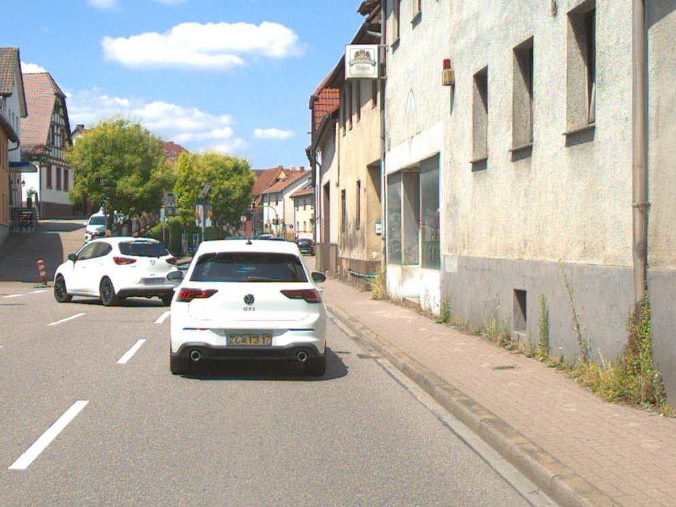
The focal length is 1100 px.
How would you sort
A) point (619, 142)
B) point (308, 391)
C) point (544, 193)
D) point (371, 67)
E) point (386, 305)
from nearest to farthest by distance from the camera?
point (619, 142)
point (308, 391)
point (544, 193)
point (386, 305)
point (371, 67)

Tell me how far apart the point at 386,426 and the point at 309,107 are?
43148 mm

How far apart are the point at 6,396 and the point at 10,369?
6.76 feet

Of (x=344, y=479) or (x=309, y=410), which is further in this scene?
(x=309, y=410)

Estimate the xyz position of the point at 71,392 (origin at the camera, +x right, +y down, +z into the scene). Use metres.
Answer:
(-2.54, 1.27, 10.40)

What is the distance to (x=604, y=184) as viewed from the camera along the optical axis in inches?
407

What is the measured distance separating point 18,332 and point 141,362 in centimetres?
486

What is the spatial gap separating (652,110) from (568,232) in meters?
2.53

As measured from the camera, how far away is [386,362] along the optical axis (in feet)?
44.3

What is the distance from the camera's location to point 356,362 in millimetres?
13517

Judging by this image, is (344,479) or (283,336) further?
(283,336)

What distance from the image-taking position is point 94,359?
13201 mm

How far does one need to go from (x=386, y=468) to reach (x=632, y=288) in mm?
3324

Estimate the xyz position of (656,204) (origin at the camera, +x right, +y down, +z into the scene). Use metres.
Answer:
(2.55, -0.37, 8.99)

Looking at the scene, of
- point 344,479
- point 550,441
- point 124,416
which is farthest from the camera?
point 124,416

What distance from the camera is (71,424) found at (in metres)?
8.59

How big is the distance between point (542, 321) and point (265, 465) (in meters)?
5.44

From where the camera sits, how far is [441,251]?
18025mm

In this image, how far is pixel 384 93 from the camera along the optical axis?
24290 mm

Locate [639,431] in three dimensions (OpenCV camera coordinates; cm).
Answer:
(207, 117, 775)

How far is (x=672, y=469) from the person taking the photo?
6589 mm

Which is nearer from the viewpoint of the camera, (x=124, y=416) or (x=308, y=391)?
(x=124, y=416)

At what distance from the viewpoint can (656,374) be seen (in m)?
8.79
